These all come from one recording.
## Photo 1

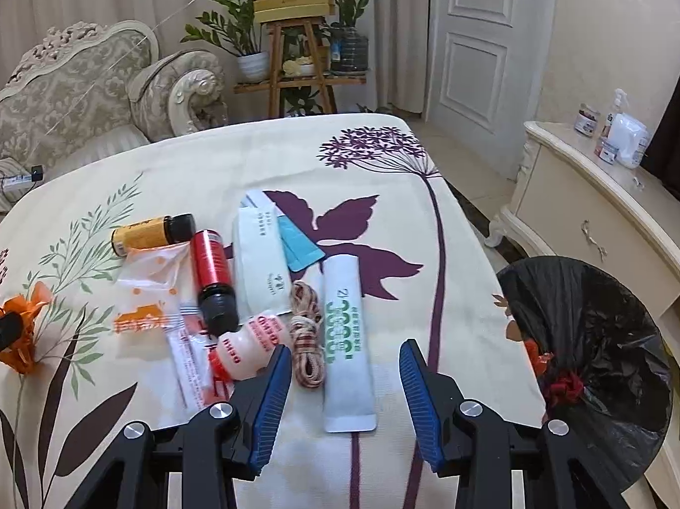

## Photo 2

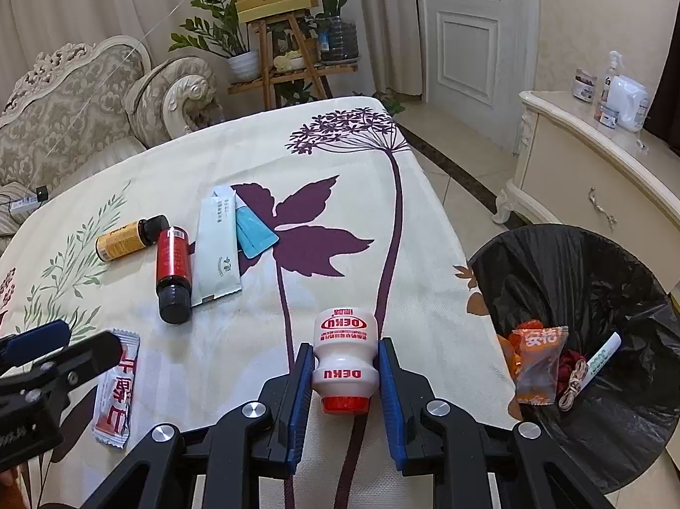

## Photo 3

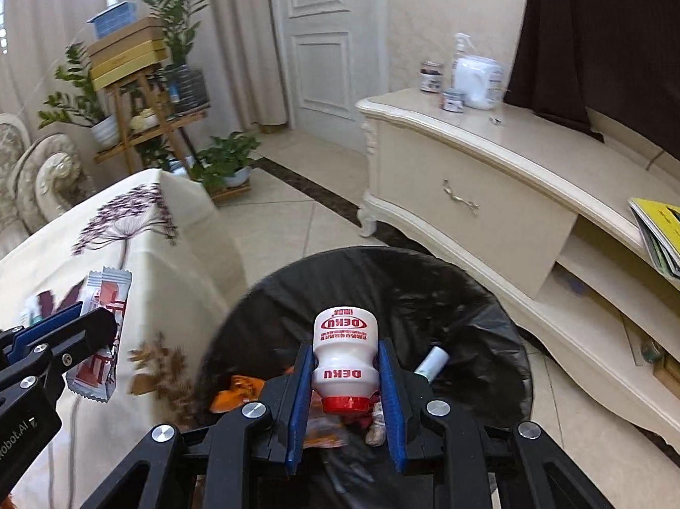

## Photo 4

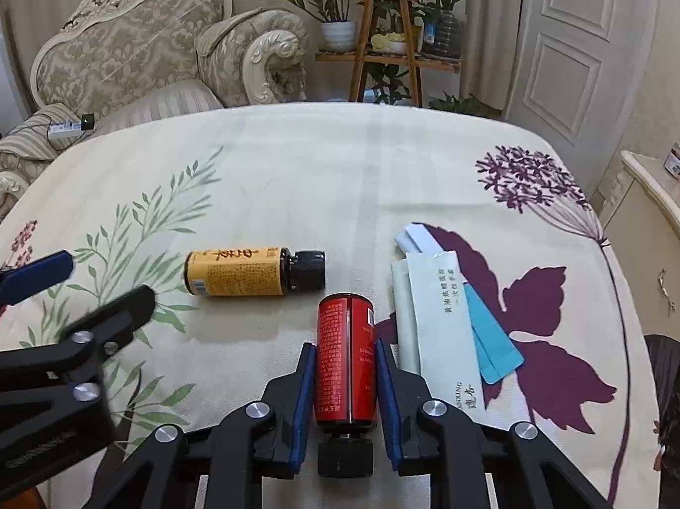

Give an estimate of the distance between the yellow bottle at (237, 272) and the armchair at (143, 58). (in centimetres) About 152.4 cm
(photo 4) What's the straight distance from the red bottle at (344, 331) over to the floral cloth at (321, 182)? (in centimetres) About 13.0 cm
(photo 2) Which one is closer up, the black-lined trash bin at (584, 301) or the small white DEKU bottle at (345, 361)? The small white DEKU bottle
